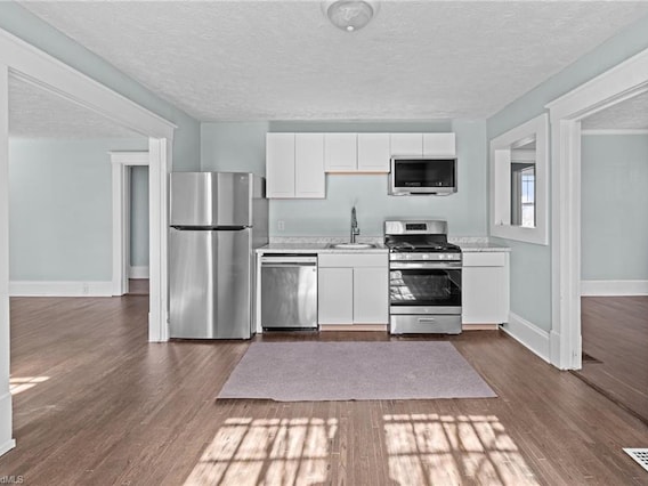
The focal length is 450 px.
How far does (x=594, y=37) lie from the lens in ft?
9.12

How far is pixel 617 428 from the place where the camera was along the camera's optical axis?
8.08 ft

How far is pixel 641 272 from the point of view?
249 inches

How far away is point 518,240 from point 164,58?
341 centimetres

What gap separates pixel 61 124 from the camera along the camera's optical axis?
5.72 meters

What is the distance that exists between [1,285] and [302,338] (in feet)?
8.80

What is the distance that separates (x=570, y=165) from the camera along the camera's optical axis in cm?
338

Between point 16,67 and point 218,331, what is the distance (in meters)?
2.75

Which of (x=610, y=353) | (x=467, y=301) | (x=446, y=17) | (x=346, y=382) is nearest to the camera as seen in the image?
(x=446, y=17)

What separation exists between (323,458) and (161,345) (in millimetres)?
2604

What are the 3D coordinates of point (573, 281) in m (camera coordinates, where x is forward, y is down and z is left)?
(3.40, 0.29, -1.91)

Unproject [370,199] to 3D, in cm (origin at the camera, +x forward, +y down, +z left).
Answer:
(528, -51, -54)

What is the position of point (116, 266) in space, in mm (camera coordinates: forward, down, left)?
(6822, 347, 3065)

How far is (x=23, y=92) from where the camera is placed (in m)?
4.11

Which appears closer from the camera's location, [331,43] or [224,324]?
[331,43]

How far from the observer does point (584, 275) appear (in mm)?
6381

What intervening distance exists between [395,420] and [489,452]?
0.57m

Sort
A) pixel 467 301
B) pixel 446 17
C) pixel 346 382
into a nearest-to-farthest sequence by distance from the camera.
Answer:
pixel 446 17 → pixel 346 382 → pixel 467 301

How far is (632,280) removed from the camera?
6.35 m

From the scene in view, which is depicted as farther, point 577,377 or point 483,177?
point 483,177

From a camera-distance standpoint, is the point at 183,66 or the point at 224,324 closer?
the point at 183,66

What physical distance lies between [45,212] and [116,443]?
5671 millimetres

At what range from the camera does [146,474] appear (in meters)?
2.09
